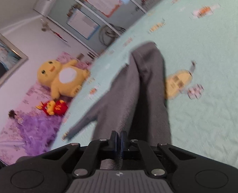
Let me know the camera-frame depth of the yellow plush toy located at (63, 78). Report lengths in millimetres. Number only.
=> 1401
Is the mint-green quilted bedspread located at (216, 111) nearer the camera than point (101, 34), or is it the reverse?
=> mint-green quilted bedspread located at (216, 111)
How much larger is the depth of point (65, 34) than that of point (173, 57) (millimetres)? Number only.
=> 1999
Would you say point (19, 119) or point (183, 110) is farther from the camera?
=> point (19, 119)
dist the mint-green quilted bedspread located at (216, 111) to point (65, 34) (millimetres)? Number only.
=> 2859
